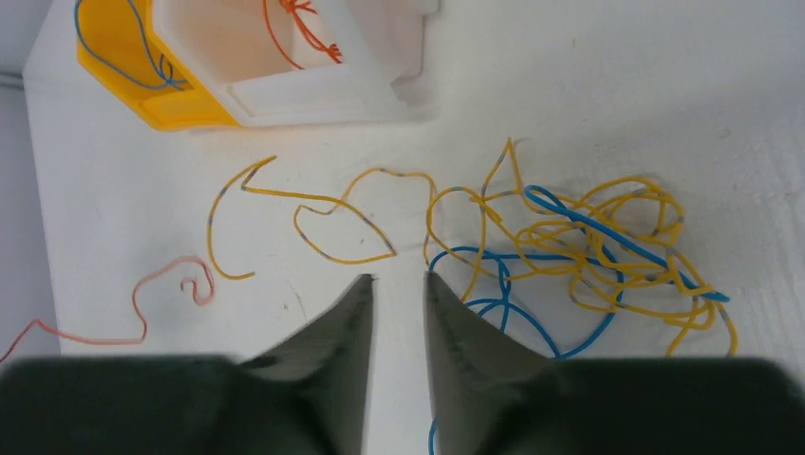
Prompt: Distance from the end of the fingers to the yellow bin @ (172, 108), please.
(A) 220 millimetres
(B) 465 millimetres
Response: A

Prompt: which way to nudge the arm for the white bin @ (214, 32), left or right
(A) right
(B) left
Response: B

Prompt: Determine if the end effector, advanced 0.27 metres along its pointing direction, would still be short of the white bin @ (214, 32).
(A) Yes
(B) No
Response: B

